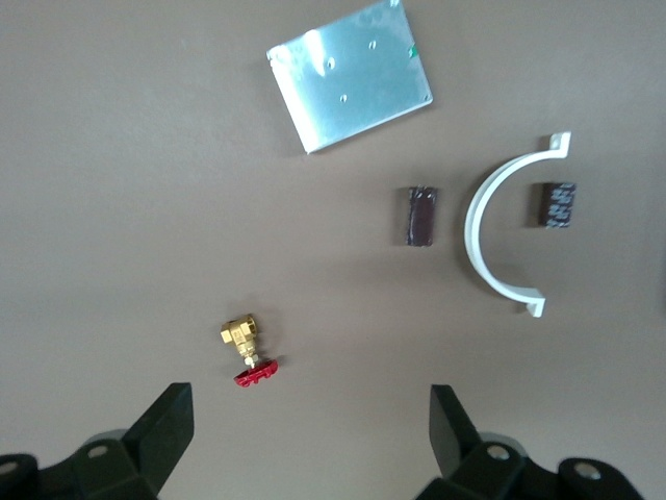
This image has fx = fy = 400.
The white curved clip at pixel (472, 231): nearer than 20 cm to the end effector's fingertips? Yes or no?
No
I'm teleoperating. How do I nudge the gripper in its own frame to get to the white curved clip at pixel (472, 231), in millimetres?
Go 155 mm right, 63 mm up and 269 mm forward.
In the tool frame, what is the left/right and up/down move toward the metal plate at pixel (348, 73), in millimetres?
In the tool frame, pointing the fingers straight at the metal plate at pixel (348, 73) calls for a shift of 21 mm right and 212 mm up.
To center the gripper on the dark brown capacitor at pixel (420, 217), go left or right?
I'm going with right.
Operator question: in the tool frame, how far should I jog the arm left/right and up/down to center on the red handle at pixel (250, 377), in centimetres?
The sideways and vertical offset from the gripper's axis to the red handle at pixel (250, 377) is 8.6 cm left and 9.9 cm down.
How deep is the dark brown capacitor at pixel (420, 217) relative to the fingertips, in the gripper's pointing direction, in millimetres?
Still 268 mm.
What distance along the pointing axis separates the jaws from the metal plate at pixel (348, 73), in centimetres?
23.1 cm forward.
